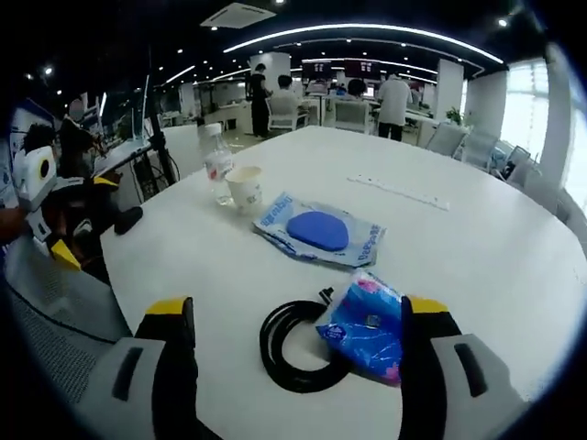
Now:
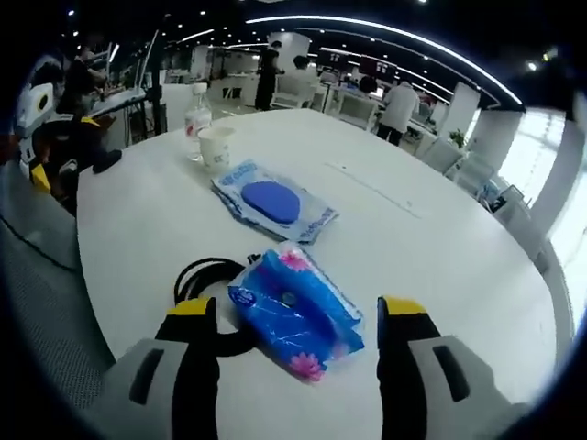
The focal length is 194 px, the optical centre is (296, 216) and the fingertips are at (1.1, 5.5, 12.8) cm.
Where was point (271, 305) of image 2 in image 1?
[360, 332]
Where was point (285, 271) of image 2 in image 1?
[368, 299]
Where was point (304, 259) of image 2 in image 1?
[372, 281]
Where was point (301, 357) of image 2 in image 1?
[394, 367]
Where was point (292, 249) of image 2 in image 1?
[360, 275]
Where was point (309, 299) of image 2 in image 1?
[388, 315]
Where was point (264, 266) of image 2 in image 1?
[349, 299]
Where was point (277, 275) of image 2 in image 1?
[361, 303]
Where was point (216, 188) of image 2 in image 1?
[260, 230]
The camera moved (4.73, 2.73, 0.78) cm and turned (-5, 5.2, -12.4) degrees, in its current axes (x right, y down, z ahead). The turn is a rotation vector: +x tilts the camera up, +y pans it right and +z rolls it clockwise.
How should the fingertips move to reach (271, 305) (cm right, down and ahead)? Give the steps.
In image 1: (360, 332)
Lens distortion: too large to triangulate
Estimated depth ≈ 17.0 cm
Right of the camera ≈ -2.4 cm
Down from the camera ≈ 8.5 cm
From the fingertips = (right, down, depth) − fingertips = (-2.4, 8.5, 17.0) − (1.1, 5.5, 12.8) = (-3.5, 3.0, 4.2) cm
Would closing now pinch that exact spot? no
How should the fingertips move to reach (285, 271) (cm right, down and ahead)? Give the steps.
In image 1: (368, 299)
Lens distortion: too large to triangulate
Estimated depth ≈ 17.5 cm
Right of the camera ≈ -1.0 cm
Down from the camera ≈ 5.2 cm
From the fingertips = (right, down, depth) − fingertips = (-1.0, 5.2, 17.5) − (1.1, 5.5, 12.8) = (-2.1, -0.3, 4.7) cm
Would closing now pinch that exact spot? no
